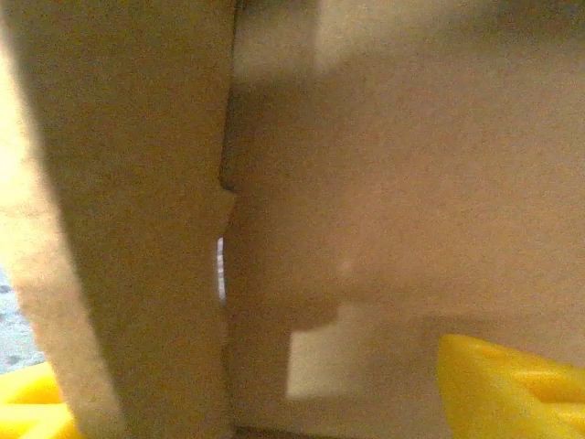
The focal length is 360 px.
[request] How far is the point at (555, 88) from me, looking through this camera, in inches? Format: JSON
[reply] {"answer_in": 3.2}
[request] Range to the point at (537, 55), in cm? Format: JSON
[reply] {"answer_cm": 7.9}
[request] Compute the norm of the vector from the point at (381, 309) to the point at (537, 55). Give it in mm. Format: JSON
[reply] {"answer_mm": 71}
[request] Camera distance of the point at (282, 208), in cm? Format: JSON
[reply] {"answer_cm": 9.1}
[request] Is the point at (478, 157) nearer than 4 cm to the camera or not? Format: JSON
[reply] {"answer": false}
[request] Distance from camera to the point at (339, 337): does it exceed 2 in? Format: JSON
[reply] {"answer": true}
